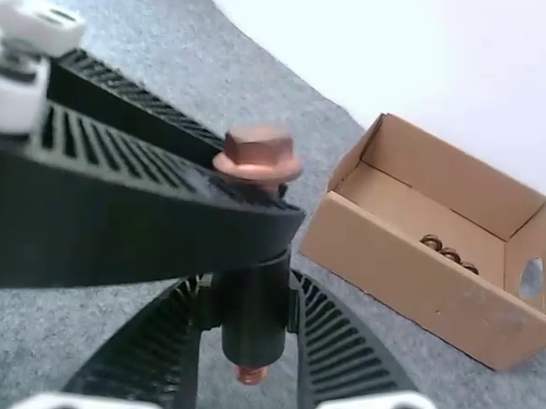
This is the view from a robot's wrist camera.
i need the depth for the spot at pixel (238,390)
~25.5 cm
Which is nearer to us in this shot, the black sleeve at pixel (252,306) or the spot at pixel (329,152)?
The black sleeve at pixel (252,306)
Is the bolt at pixel (258,152) more than 6 cm from where the picture was taken?
Yes
Judging from the image, how far is the black sleeve at pixel (252,306) from the spot at pixel (270,236)?
~2.9 cm
Measure how much further back the spot at pixel (312,109) is relative to the spot at pixel (108,386).
~46.1 cm
In this picture, how far from the camera is the spot at pixel (66,67)?
~9.4 cm
